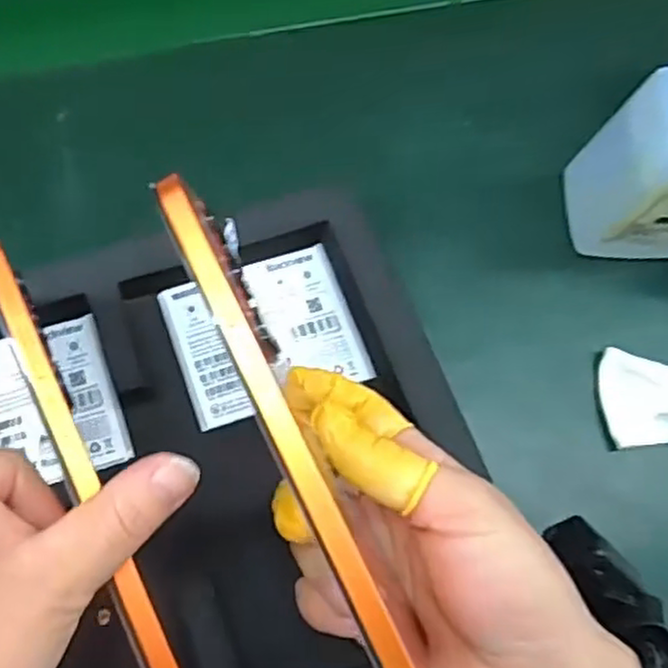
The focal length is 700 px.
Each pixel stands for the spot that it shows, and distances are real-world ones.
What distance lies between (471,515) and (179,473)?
9.0 centimetres

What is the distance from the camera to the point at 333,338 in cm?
33.2

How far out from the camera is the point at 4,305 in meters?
0.215

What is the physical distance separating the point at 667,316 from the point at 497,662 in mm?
217

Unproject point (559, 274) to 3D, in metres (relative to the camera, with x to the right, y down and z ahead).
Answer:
(0.105, -0.028, 0.379)

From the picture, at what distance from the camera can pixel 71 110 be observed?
0.369 meters

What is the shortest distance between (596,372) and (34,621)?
0.918ft

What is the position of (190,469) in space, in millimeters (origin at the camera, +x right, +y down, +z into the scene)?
(-44, 41, 203)

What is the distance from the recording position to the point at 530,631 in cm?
22.3

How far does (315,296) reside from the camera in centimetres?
33.8

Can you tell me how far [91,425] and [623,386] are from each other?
24.3 centimetres

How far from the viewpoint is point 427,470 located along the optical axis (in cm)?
23.5

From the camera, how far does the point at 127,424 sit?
0.987 feet

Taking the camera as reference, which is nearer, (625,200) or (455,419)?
(455,419)

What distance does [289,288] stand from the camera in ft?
1.103

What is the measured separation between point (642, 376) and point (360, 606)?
8.65 inches

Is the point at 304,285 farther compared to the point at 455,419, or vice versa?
the point at 304,285

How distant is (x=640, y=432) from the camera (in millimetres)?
352

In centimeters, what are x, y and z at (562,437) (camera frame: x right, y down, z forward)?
(10.2, 5.0, 35.8)

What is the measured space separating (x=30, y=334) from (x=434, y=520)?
0.142 m
